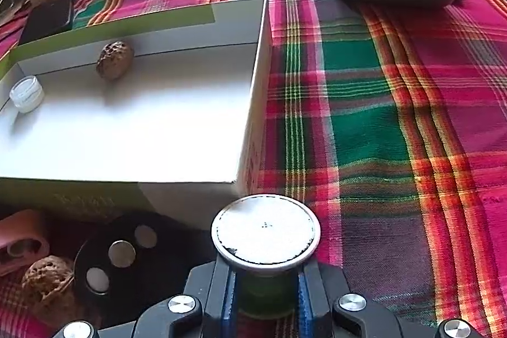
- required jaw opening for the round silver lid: 34 mm
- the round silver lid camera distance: 104 mm
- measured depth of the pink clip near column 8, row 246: 126 mm
